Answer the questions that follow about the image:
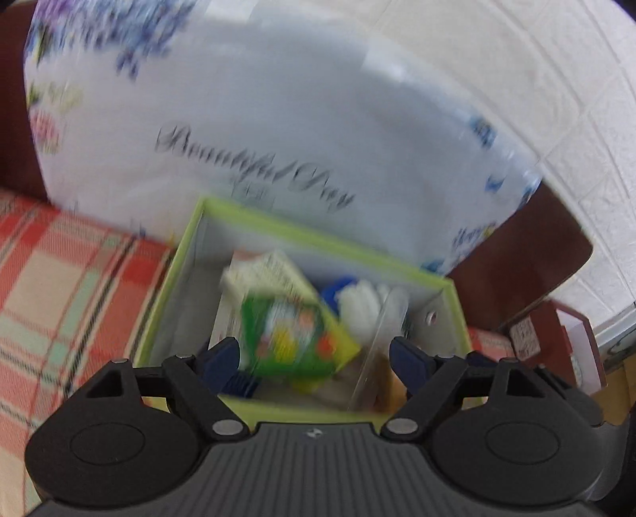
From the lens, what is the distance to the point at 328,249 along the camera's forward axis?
0.27 m

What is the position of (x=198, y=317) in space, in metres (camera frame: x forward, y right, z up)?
(0.258, -0.108, -0.045)

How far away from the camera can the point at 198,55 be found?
14.6 centimetres

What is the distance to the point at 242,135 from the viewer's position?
0.654ft

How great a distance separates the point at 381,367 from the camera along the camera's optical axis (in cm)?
24.6

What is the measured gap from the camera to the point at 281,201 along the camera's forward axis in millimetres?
250

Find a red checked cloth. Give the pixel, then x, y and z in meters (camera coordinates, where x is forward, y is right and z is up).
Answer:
[60, 286], at (0.212, -0.252, -0.018)

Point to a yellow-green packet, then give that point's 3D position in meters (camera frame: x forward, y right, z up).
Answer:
(278,275), at (0.256, -0.031, -0.006)

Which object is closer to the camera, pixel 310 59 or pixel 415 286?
pixel 310 59

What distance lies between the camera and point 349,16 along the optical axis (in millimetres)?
143

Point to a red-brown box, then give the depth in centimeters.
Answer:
(557, 338), 35.4 centimeters

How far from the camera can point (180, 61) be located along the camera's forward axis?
0.485 feet

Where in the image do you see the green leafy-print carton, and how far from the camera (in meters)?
(286, 338), 0.201 meters

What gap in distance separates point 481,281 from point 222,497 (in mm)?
378

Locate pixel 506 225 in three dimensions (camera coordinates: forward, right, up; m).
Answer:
(0.259, 0.201, 0.045)

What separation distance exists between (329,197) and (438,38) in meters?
0.16

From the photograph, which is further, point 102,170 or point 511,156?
point 102,170

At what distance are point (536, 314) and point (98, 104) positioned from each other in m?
0.65

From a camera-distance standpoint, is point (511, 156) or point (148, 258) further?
point (148, 258)

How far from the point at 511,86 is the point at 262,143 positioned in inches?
8.24

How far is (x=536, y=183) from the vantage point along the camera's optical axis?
0.697 feet

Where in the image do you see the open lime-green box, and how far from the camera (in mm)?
[318, 243], 267 mm
